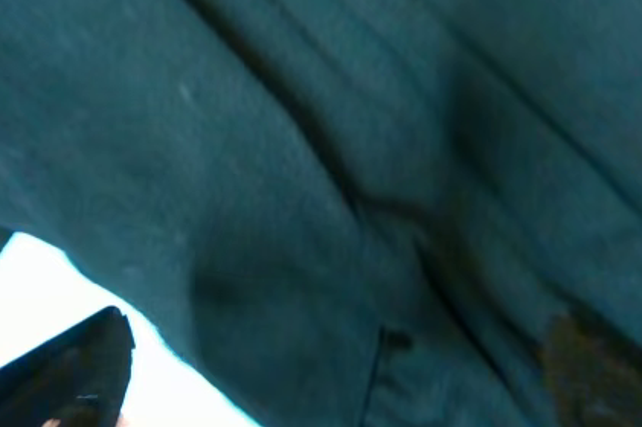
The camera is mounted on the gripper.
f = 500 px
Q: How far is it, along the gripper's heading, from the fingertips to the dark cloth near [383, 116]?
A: 0.060 metres
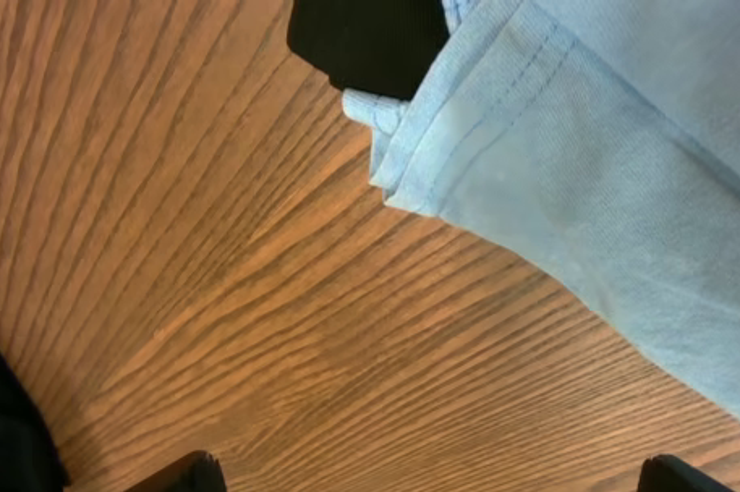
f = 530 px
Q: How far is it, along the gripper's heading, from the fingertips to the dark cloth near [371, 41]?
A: 0.071 metres
